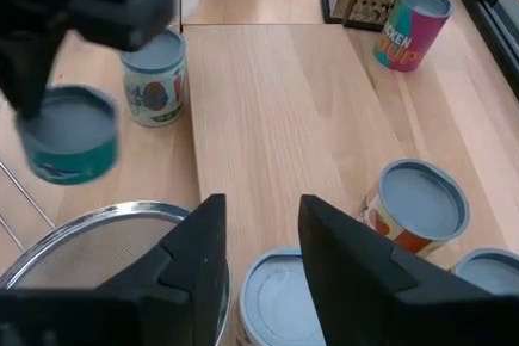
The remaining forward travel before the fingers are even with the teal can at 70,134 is 14.3 cm.
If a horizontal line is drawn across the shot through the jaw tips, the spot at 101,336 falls below it.
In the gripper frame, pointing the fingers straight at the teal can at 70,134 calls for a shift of 11.1 cm left and 2.0 cm down.
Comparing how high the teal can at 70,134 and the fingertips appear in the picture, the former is higher.
